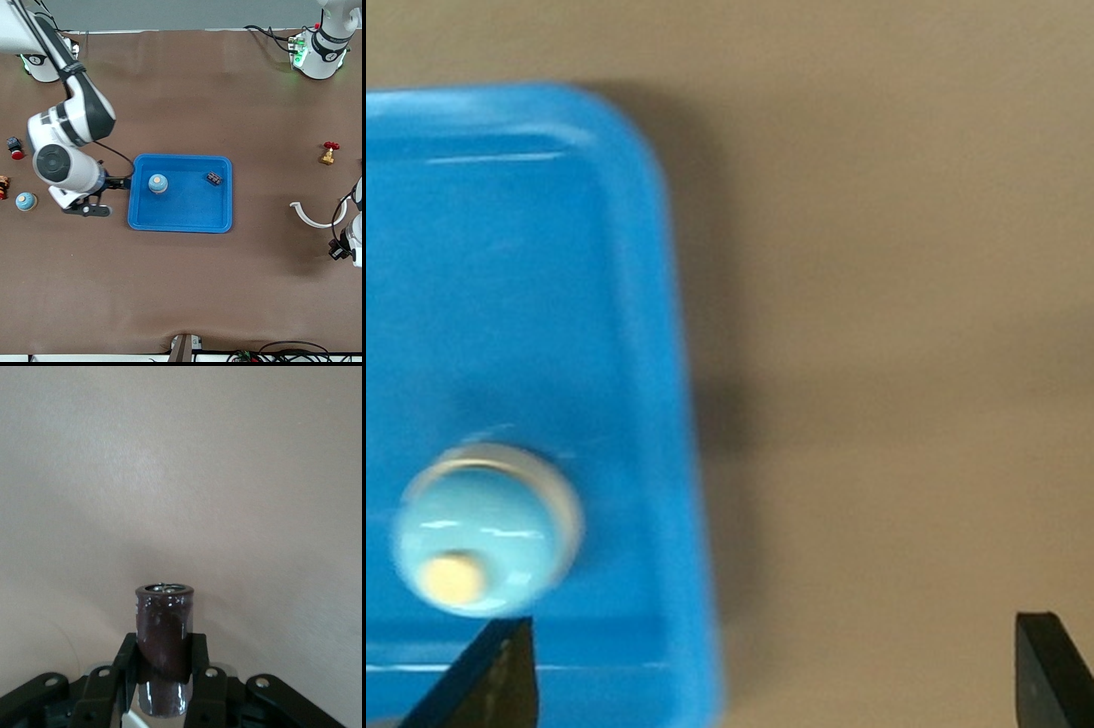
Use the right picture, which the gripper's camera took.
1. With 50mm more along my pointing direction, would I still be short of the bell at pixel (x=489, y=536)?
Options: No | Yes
Yes
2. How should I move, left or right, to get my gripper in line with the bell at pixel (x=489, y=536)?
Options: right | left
left
